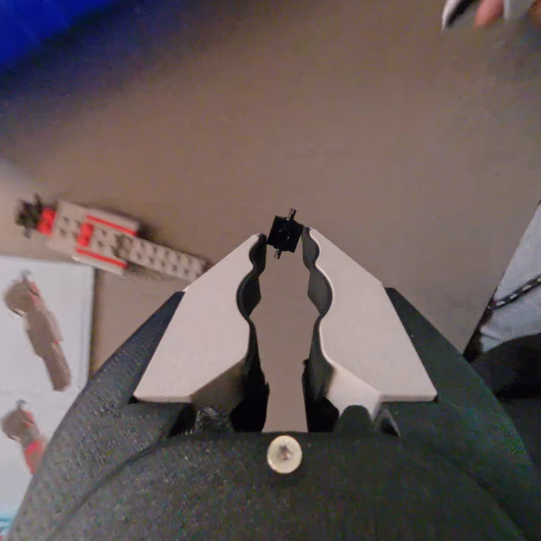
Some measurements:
Question: Estimate the camera's range to the open instruction booklet at (4,365). Give it in cm. Roughly is fine. Spell it out.
Answer: Twenty-one centimetres.

Question: Can you tell how far the surface at (217,508) is from the camera in cm? Roughly is fine. Spell it out.
Answer: Five centimetres.

Question: Estimate the real-world distance between the open instruction booklet at (4,365) and the surface at (357,249). Give it in cm. Roughly is fine. Spell it out.
Answer: Twenty-six centimetres.

Question: How much farther into the scene does the surface at (31,284) lie than the surface at (171,380) in cm? Roughly is fine. Spell it out.
Answer: Thirteen centimetres.

Question: Tell me the distance between the surface at (171,380) and the surface at (511,287). Give it in cm. Roughly is fine. Spell it out.
Answer: Twenty-four centimetres.

Question: For this image, determine the depth of the surface at (96,316). Give it in cm. Roughly is fine. Spell it out.
Answer: Twenty centimetres.

